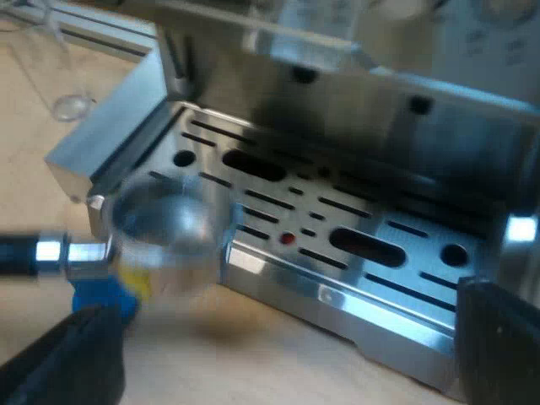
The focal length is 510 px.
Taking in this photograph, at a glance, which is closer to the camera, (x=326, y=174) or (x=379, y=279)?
(x=379, y=279)

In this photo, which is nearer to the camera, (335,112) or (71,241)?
(71,241)

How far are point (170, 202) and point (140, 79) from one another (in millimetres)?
278

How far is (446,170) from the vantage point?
381mm

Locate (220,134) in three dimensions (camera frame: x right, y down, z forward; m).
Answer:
(-0.048, -0.066, 0.437)

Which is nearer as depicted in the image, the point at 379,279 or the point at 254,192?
the point at 379,279

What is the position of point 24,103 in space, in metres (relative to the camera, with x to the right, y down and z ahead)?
(-0.275, -0.118, 0.566)

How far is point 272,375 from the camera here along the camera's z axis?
1.208 ft

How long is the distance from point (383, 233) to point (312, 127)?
0.347 feet

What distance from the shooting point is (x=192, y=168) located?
0.42m

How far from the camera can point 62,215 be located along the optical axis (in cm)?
46.8

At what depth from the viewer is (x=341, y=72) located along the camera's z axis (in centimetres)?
21.7

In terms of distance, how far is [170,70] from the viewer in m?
0.44

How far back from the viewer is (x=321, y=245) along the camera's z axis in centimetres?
36.4

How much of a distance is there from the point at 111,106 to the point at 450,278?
32.9cm

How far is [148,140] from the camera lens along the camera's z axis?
0.44m

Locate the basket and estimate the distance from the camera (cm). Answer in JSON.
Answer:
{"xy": [173, 221], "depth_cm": 25.5}

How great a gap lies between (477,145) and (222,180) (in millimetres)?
188
